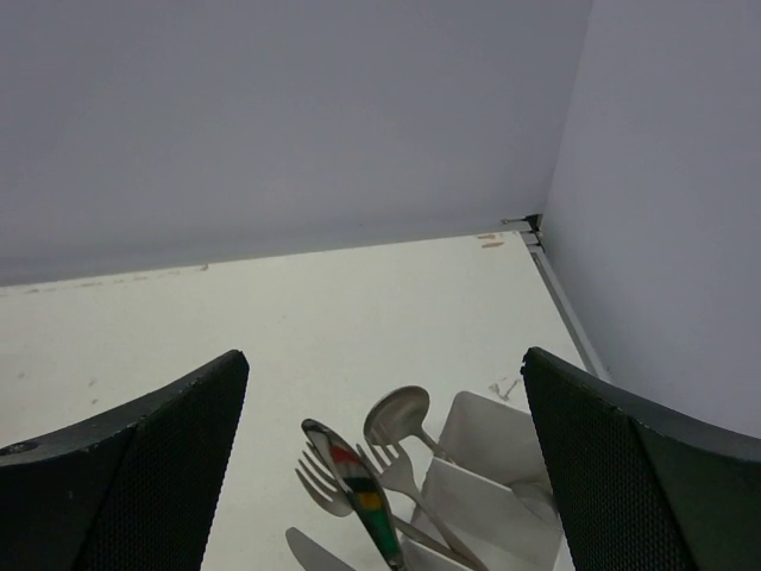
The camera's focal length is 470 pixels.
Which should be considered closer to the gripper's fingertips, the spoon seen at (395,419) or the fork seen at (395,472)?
spoon

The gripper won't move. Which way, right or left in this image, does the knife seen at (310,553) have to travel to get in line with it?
right

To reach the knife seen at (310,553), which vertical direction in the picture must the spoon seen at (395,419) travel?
down

